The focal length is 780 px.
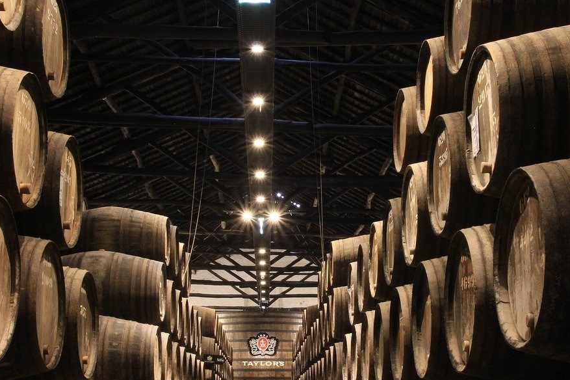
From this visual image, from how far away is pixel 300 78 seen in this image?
16.0 meters

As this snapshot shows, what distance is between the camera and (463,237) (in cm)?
407

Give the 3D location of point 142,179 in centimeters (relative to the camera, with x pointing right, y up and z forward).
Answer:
(-370, 26, 2037)

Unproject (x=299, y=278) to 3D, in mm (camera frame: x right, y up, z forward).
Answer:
(622, -3853, 33869)

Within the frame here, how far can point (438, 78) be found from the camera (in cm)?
496

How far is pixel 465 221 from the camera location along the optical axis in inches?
174

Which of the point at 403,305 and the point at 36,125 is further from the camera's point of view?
the point at 403,305

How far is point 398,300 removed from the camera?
5.86 metres

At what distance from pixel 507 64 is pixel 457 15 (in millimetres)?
1193

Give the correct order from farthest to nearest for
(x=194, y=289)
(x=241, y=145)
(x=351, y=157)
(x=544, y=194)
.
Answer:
(x=194, y=289) > (x=241, y=145) > (x=351, y=157) > (x=544, y=194)

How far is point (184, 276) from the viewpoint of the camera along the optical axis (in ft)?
37.1

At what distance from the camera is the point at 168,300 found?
347 inches

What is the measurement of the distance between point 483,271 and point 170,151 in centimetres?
1605

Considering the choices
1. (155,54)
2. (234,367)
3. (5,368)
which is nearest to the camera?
(5,368)

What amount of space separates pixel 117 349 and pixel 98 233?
1212 mm

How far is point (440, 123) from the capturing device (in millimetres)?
4593

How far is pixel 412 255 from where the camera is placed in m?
5.43

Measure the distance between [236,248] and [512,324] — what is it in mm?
24856

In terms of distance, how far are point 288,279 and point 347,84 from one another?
1865 cm

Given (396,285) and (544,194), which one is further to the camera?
(396,285)

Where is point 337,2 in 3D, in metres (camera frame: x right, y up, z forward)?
(0.85, 3.03, 12.67)

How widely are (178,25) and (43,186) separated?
290 inches

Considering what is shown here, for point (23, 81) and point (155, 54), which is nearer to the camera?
point (23, 81)
